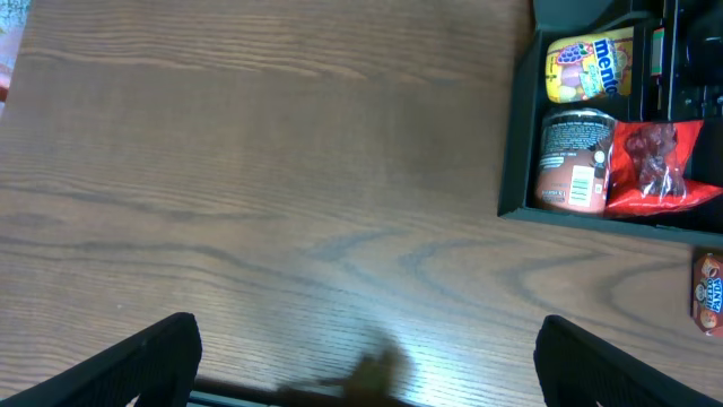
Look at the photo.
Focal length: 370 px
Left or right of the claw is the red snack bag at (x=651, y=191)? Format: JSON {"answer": "right"}
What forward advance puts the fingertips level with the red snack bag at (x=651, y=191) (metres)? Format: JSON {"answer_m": 0.244}
